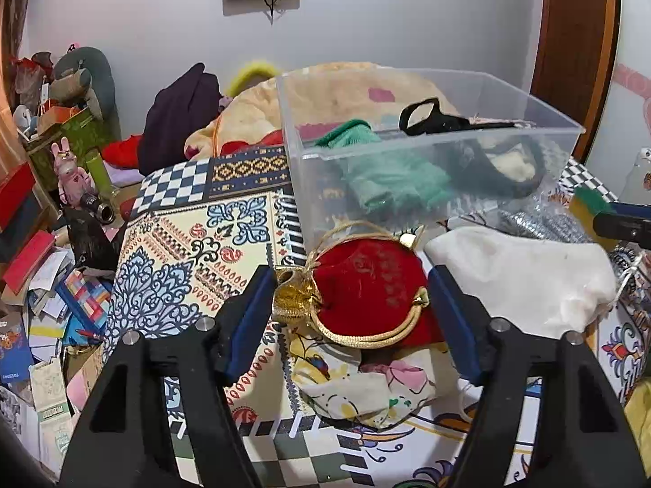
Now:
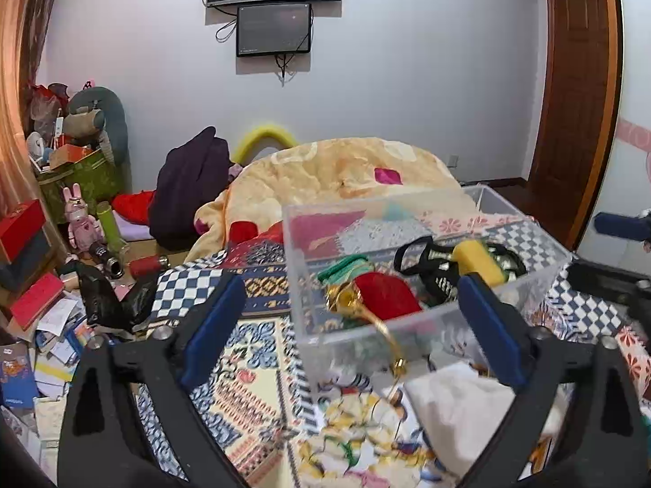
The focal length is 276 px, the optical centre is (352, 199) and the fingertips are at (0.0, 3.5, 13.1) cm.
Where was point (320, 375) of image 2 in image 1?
[319, 242]
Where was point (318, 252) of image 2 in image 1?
[314, 136]
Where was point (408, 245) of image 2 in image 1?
[415, 106]
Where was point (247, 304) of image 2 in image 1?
[236, 183]
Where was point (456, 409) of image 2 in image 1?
[494, 265]
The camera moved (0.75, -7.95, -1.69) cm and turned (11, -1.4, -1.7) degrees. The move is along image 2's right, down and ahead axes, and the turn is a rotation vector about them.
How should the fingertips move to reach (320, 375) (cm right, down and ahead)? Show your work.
Same point in image 1: (319, 242)
Lens distortion: too large to triangulate
Depth: about 17.3 cm
Right of the camera: about -2.4 cm
Down from the camera: about 13.0 cm
From the fingertips = (right, down, depth) - fingertips = (-2.4, 13.0, 17.3) - (0.0, 3.5, 13.1) = (-2.4, 9.5, 4.2) cm
Would closing now pinch that exact spot? no
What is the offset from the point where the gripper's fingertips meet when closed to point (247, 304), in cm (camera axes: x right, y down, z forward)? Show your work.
Same point in image 1: (236, 183)
Lens distortion: too large to triangulate
Depth: about 25.3 cm
Right of the camera: about -10.8 cm
Down from the camera: about 10.8 cm
From the fingertips = (right, down, depth) - fingertips = (-10.8, 10.8, 25.3) - (0.0, 3.5, 13.1) = (-10.8, 7.3, 12.2) cm
Would closing now pinch that exact spot? no
